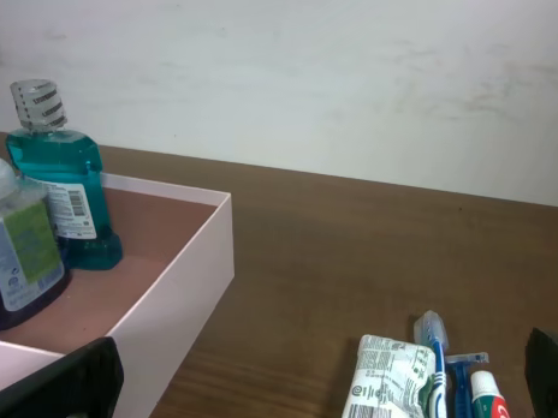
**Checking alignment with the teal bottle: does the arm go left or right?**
Left

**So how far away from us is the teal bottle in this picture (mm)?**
312 millimeters

